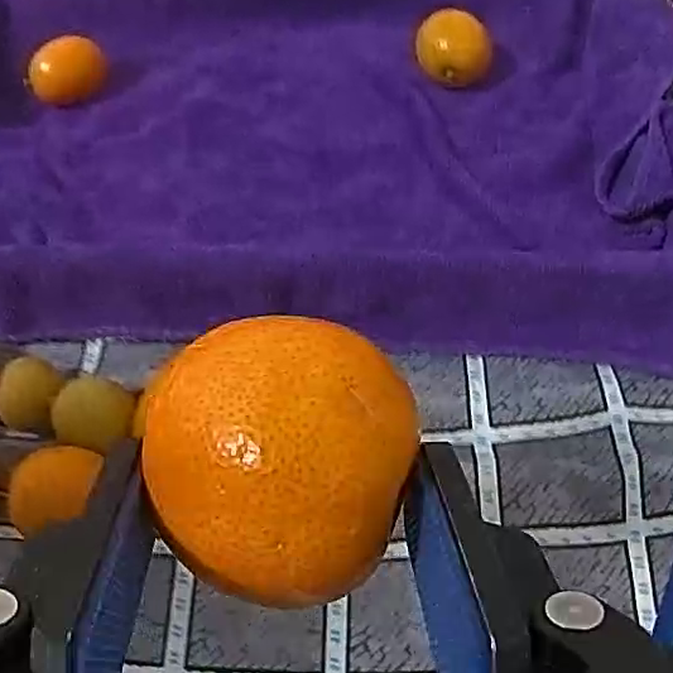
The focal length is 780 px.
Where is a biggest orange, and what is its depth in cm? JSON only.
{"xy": [283, 433], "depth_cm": 10.0}
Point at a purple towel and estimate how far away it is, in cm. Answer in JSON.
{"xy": [269, 154], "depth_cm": 31.5}
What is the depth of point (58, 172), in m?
0.32
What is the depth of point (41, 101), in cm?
35.8
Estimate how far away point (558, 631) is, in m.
0.07
